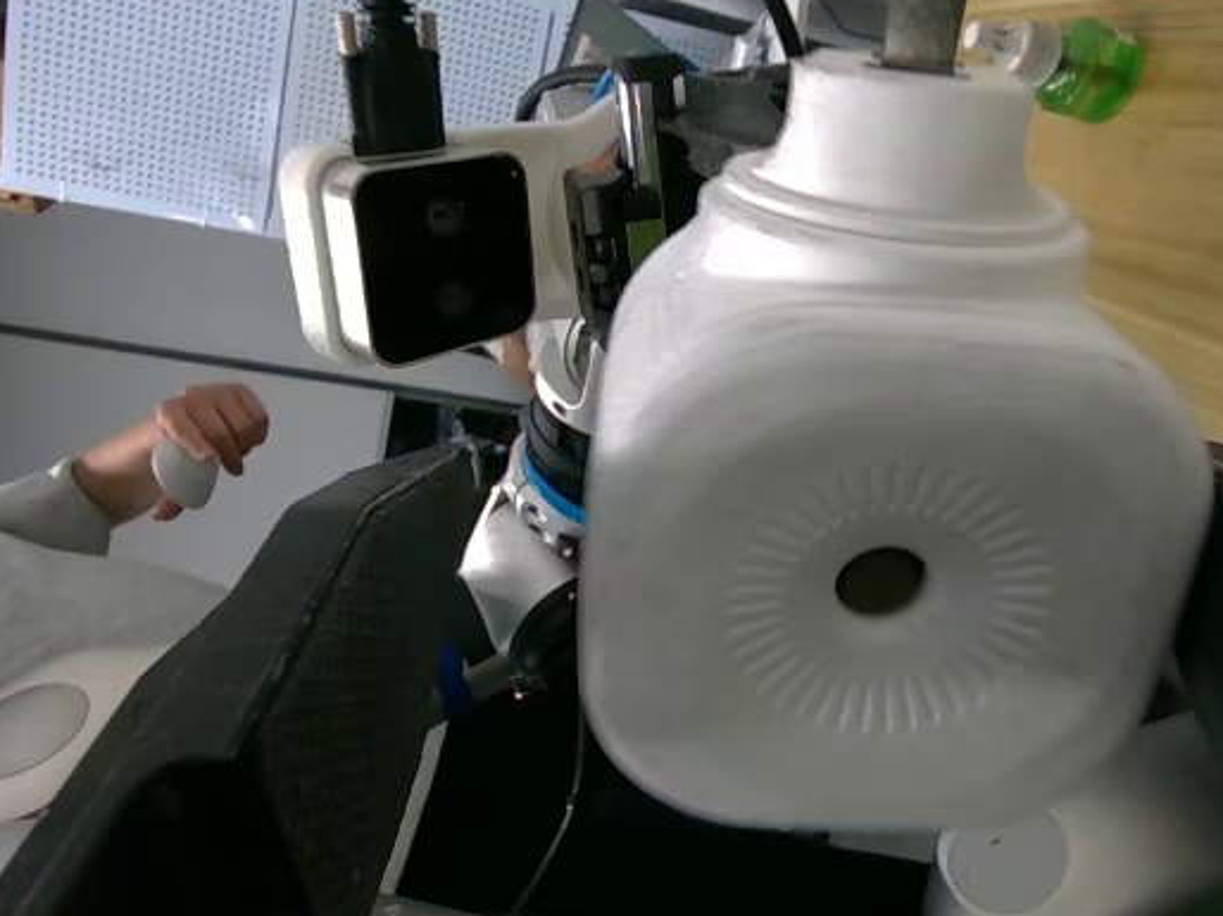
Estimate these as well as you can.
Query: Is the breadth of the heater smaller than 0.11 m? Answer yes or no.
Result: Yes
